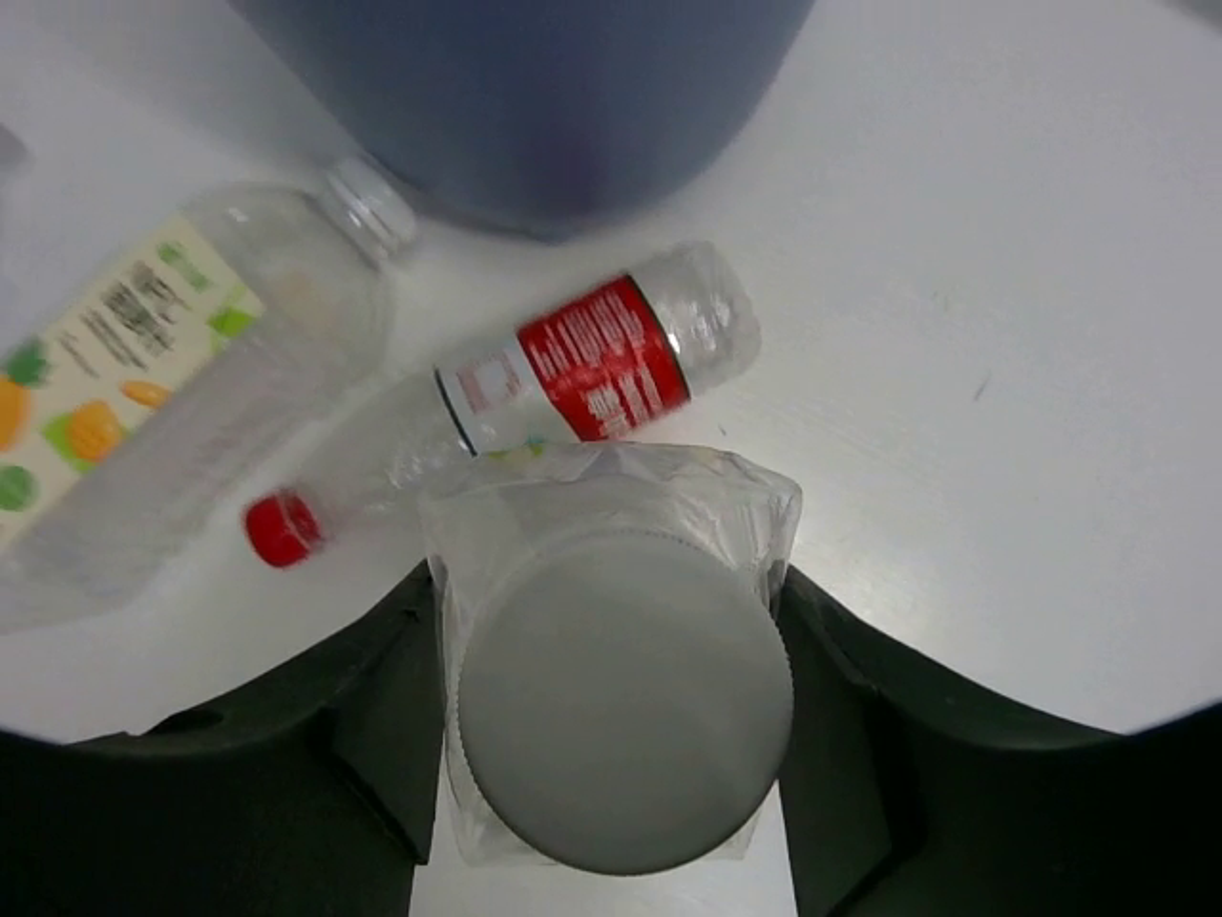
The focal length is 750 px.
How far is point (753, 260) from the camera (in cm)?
35.9
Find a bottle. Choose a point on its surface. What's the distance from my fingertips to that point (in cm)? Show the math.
Where the fingertips would meet: at (610, 577), depth ≈ 14.9 cm
Bottle: at (617, 358), depth ≈ 29.7 cm
Ahead = object depth − fingertip depth = 29.7 − 14.9 = 14.8 cm
Right of the fingertips ≈ 0.0 cm
Down from the fingertips ≈ -6.5 cm
Total distance = √(ahead² + right² + down²) = √(14.8² + 0.0² + (-6.5)²) = 16.2 cm
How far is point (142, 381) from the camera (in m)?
0.270
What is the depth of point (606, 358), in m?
0.297
